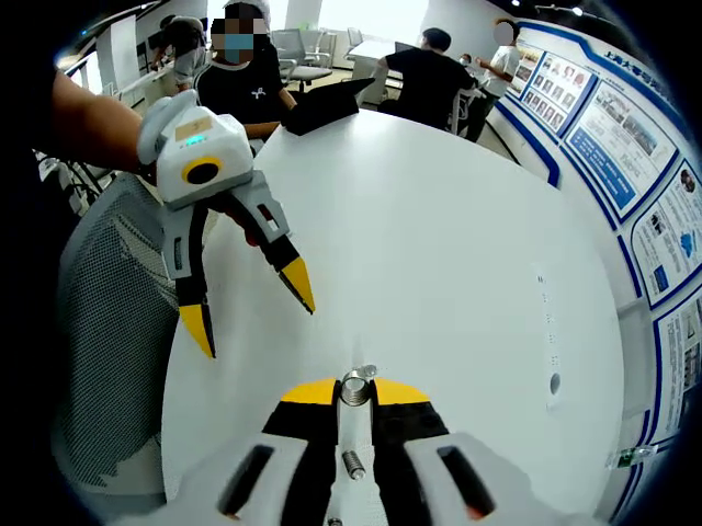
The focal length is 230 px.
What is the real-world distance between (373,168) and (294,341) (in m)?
0.33

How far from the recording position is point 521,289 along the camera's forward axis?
0.33 meters

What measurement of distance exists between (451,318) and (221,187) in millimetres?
297

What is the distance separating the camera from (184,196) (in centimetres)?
12.8

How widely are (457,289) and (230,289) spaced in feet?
1.00

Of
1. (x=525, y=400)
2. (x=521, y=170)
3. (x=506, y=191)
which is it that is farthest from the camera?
(x=521, y=170)

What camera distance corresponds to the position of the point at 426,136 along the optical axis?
0.52m

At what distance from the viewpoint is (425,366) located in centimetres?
25.1

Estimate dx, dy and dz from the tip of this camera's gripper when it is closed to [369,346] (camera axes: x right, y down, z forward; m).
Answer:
(0.012, 0.023, 0.127)

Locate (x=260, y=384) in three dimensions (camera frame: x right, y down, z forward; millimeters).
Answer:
(-101, 120, 212)

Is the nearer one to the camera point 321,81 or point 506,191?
point 506,191

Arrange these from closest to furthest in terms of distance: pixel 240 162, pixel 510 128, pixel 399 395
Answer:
pixel 399 395 → pixel 240 162 → pixel 510 128

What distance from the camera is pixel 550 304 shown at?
33.4 cm

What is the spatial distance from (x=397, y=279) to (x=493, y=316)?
6.32 inches

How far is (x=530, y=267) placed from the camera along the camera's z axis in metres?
0.36

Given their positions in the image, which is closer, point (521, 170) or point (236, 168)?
point (236, 168)

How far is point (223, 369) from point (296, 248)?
0.18 metres

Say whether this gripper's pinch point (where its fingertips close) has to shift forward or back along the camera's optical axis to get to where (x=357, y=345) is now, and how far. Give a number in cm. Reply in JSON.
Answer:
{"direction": "forward", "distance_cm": 12.6}

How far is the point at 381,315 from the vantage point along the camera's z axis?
0.896ft

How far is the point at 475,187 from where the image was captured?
44.3 cm

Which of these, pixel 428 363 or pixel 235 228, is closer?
pixel 428 363

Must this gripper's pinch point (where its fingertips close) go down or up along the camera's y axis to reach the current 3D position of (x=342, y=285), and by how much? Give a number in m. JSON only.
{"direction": "up", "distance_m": 0.045}

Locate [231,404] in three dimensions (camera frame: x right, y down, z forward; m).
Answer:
(-0.132, 0.143, 0.193)

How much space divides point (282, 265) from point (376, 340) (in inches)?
5.61

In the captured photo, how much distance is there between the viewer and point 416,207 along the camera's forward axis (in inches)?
14.62

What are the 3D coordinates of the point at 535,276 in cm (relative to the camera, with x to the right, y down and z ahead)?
(35.8, 1.0, 35.8)

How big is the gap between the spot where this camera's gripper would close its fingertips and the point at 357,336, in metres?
0.13
